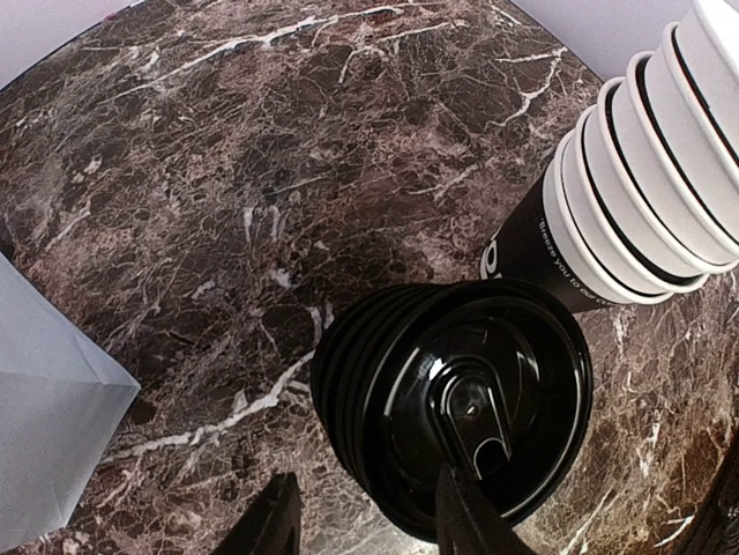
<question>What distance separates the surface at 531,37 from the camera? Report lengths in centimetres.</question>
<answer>Maybe 33.8 centimetres.</answer>
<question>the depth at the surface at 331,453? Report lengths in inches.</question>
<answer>Maybe 8.0 inches.</answer>
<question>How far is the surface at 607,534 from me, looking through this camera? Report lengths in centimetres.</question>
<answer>The surface at 607,534 sits about 20.6 centimetres away.</answer>
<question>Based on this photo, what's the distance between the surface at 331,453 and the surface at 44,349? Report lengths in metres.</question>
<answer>Straight line: 0.153 metres.</answer>
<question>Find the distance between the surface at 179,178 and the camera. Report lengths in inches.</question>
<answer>9.3 inches.</answer>
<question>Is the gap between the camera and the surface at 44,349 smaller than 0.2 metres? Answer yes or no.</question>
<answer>yes</answer>
